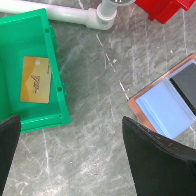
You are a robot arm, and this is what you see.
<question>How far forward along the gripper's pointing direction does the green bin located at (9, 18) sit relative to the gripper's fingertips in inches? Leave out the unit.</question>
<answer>6.8</answer>
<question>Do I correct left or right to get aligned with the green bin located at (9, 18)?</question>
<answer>left</answer>
